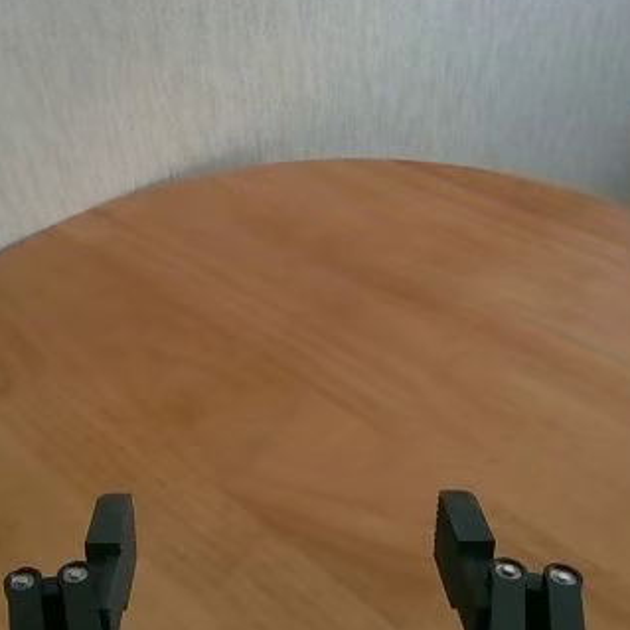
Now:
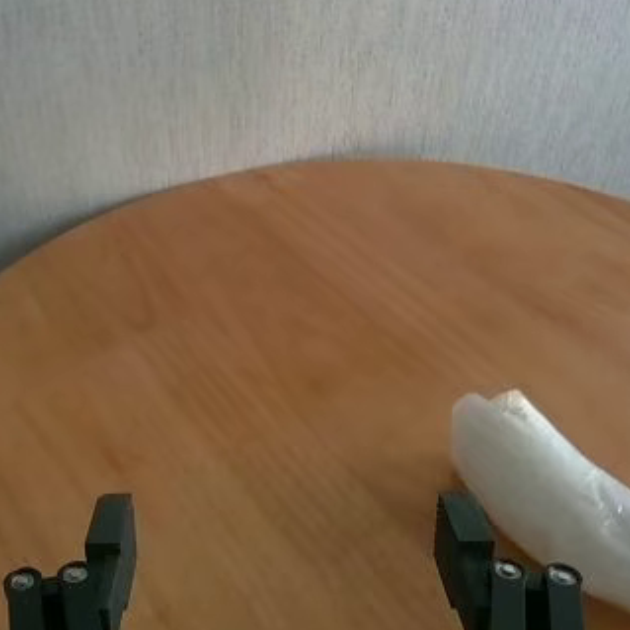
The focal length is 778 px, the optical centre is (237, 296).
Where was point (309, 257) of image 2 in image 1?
[159, 285]
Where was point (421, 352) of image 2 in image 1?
[278, 356]
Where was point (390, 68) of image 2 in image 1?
[205, 83]
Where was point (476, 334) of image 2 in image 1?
[329, 327]
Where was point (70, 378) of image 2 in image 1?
out of view
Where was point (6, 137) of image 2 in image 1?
out of view
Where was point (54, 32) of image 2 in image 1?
out of view
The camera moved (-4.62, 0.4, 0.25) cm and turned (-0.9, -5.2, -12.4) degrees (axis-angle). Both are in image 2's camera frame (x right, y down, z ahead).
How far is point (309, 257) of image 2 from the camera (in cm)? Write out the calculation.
In image 1: (159, 285)
Lens distortion: small
Without the rotation = (159, 285) rotated by (0.9, 5.2, 12.4) degrees = (235, 264)
Parallax in x = 235 - 309 = -74 px
Pixels from centre = 235 - 237 = -2 px
Depth = (focal length × move right - pixels from centre × move ahead) / parallax = (778 × (-4.62) - (-2) × 0.25) / (-74) = (-3594.36 - (-0.5)) / (-74) = -3593.86 / (-74) = 48.6 cm
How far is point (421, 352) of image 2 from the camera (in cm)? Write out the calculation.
In image 1: (278, 356)
Lens distortion: small
Without the rotation = (278, 356) rotated by (0.9, 5.2, 12.4) degrees = (336, 359)
Parallax in x = 336 - 421 = -85 px
Pixels from centre = 336 - 237 = 99 px
Depth = (focal length × move right - pixels from centre × move ahead) / parallax = (778 × (-4.62) - 99 × 0.25) / (-85) = (-3594.36 - 24.75) / (-85) = -3619.11 / (-85) = 42.6 cm
